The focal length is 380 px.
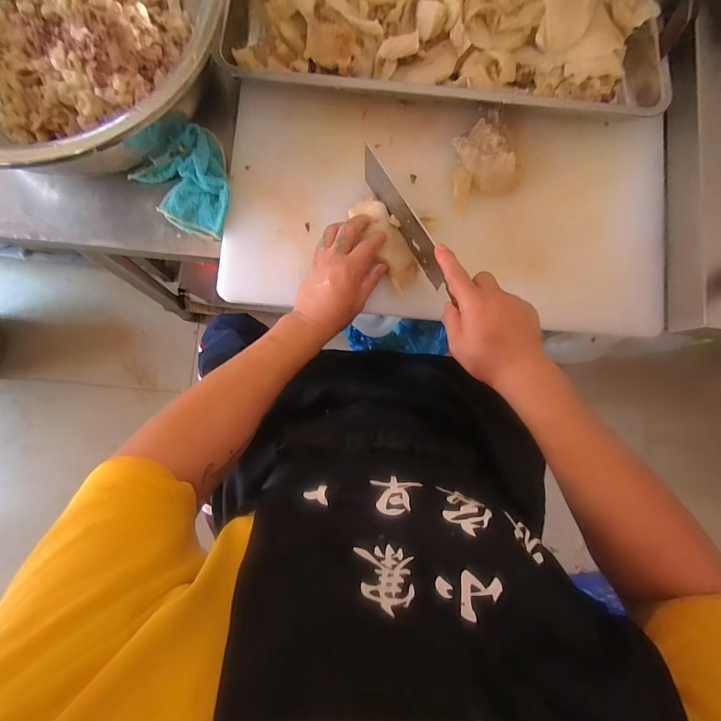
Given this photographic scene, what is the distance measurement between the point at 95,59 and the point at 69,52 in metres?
0.04

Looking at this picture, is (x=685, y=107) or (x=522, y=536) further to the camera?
(x=685, y=107)

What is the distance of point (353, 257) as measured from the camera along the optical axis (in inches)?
17.53

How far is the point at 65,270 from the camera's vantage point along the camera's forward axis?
126.0 cm

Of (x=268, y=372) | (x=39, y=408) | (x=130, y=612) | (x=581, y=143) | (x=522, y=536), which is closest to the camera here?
(x=130, y=612)

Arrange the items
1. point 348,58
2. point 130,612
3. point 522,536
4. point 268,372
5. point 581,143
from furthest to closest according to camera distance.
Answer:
point 581,143
point 348,58
point 268,372
point 522,536
point 130,612

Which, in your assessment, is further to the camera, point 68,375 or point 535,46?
point 68,375

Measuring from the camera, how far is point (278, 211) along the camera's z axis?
0.52 metres

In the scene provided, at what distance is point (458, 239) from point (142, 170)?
17.16 inches

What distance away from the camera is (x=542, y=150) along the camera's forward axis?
1.785ft

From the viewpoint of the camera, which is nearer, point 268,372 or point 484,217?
point 268,372

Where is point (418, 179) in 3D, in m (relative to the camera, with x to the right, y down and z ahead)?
(0.081, -0.251, 0.534)

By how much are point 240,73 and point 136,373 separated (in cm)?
105.5

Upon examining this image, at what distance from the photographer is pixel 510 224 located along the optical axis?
531mm

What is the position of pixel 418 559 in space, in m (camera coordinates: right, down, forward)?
(0.040, 0.139, 0.268)

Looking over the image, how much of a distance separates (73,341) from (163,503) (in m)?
1.21

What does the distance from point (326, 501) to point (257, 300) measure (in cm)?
30.4

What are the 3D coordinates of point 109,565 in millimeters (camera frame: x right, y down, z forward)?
(-151, 123, 230)

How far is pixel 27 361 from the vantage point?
117.1 cm

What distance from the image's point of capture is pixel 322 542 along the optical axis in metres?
0.26

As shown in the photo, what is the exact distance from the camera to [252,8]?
541 millimetres

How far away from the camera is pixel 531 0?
1.672 feet

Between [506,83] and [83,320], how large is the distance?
129.3 centimetres
